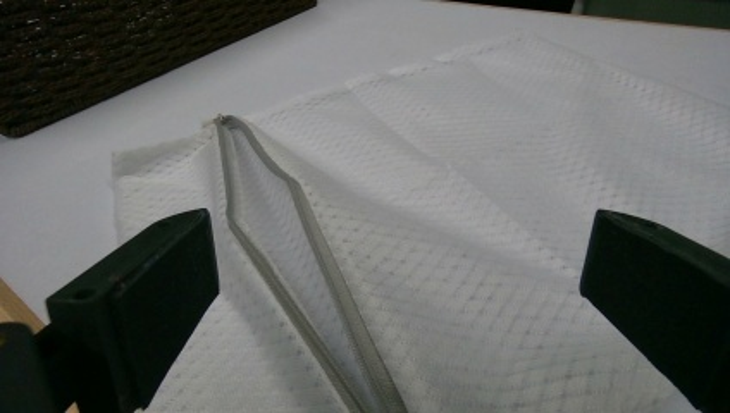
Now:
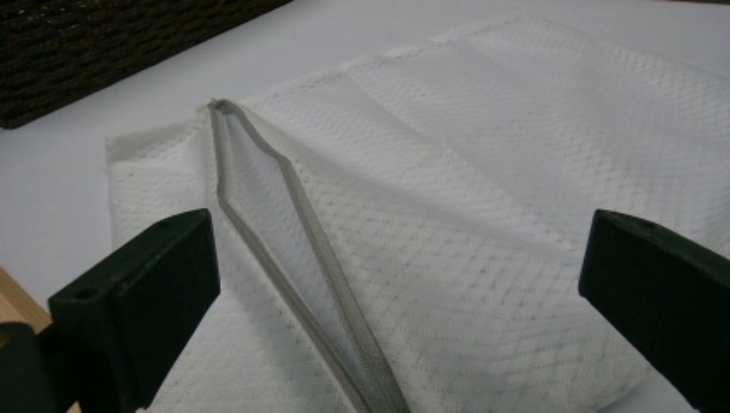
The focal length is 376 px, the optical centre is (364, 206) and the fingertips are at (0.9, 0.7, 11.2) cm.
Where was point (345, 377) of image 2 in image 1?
[355, 405]
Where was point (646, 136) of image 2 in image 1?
[647, 163]
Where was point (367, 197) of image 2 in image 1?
[376, 221]
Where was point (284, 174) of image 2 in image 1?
[293, 195]
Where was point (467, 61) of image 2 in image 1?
[471, 81]
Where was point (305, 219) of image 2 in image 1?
[314, 243]
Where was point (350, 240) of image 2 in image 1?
[360, 265]
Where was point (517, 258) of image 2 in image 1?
[523, 286]
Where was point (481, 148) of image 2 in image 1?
[485, 171]
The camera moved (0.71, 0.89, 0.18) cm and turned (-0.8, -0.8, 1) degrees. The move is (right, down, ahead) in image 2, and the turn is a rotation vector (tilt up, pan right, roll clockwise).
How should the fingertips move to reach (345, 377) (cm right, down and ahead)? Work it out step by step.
Same point in image 1: (355, 405)
Lens distortion: small
Without the rotation = (355, 405) rotated by (0.8, 0.8, -1) degrees = (364, 398)
Shift in y = 398 - 377 = 21 px
Pixels from centre = 398 - 206 = 192 px
Depth = (focal length · move down - pixels from centre · move ahead) / shift = (376 · 0.89 - 192 · 0.18) / 21 = (334.64 - 34.56) / 21 = 300.08 / 21 = 14.3 cm
Right of the camera = (x - centre x) · depth / focal length = (345 - 364) · 14.3 / 376 = -0.7 cm
Down from the camera = (y - centre y) · depth / focal length = (377 - 206) · 14.3 / 376 = 6.5 cm
From the fingertips = (right, down, depth) - fingertips = (-0.7, 6.5, 14.3) - (0.9, 0.7, 11.2) = (-1.6, 5.8, 3.1) cm
Would the fingertips close on that exact spot? no
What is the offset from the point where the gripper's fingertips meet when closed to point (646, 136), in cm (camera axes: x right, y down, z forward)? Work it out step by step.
Same point in image 1: (647, 163)
Lens distortion: small
Without the rotation = (647, 163) rotated by (0.8, 0.8, -1) degrees = (655, 152)
Shift in y = 152 - 136 = 16 px
Pixels from centre = 152 - 206 = -54 px
Depth = (focal length · move down - pixels from centre · move ahead) / shift = (376 · 0.89 - (-54) · 0.18) / 16 = (334.64 - (-9.72)) / 16 = 344.36 / 16 = 21.5 cm
Right of the camera ≈ 16.3 cm
Down from the camera ≈ -4.0 cm
From the fingertips = (right, down, depth) - fingertips = (16.3, -4.0, 21.5) - (0.9, 0.7, 11.2) = (15.4, -4.7, 10.3) cm
Would the fingertips close on that exact spot? no
